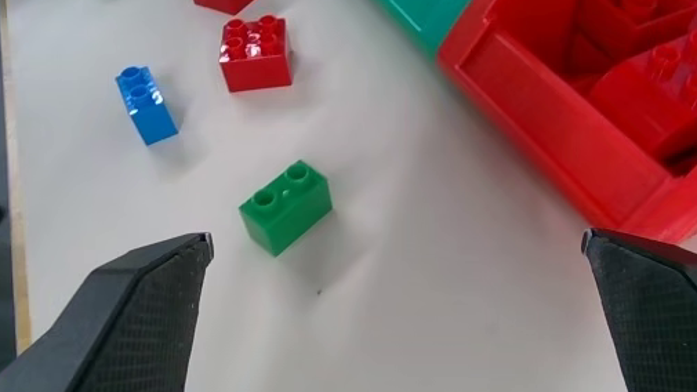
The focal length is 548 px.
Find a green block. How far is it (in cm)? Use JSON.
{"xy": [287, 207], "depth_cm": 20.5}
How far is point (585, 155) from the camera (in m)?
0.19
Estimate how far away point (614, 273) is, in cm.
9.2
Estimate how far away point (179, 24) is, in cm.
31.9
